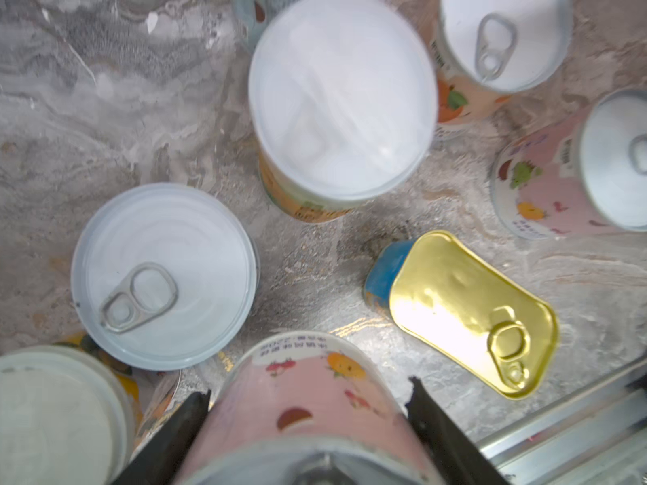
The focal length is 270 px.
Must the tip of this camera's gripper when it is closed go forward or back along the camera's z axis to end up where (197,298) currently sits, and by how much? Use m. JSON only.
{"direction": "forward", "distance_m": 0.024}

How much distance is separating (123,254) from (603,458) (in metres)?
0.360

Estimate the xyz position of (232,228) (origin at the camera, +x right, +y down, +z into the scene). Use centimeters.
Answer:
(-4.1, -0.6, 11.9)

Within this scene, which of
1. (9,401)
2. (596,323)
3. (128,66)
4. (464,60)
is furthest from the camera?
(596,323)

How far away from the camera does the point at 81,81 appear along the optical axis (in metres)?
0.164

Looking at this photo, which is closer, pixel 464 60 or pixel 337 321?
pixel 464 60

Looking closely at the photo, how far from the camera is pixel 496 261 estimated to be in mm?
215

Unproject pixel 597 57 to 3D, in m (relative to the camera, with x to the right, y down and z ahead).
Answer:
(0.221, -0.140, 0.240)

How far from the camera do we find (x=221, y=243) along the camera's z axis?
0.388ft

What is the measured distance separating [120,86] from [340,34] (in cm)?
15.1

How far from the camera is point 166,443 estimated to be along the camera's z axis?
6.9 cm

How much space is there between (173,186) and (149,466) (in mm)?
92

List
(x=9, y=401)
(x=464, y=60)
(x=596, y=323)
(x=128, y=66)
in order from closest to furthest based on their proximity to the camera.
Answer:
(x=9, y=401) < (x=464, y=60) < (x=128, y=66) < (x=596, y=323)

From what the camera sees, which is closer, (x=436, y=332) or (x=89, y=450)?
(x=89, y=450)

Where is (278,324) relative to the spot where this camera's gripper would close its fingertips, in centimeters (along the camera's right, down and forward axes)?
(-2.4, -0.1, 8.8)

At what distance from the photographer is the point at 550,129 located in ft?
0.600

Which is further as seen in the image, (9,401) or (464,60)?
(464,60)

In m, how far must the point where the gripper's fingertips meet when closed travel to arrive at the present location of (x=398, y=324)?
0.071

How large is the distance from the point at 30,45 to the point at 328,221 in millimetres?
212

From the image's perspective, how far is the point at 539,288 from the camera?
22.1 cm

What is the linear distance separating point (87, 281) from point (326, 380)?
0.106 metres

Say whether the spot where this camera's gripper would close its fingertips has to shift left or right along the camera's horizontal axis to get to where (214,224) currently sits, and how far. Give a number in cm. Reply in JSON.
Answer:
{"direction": "left", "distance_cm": 4.2}

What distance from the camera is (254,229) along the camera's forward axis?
18.0cm

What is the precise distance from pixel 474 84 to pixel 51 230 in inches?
10.08

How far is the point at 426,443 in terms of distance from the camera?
0.081 meters

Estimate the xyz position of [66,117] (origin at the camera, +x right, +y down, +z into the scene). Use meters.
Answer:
(-0.161, -0.073, 0.161)

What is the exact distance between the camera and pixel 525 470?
0.696ft
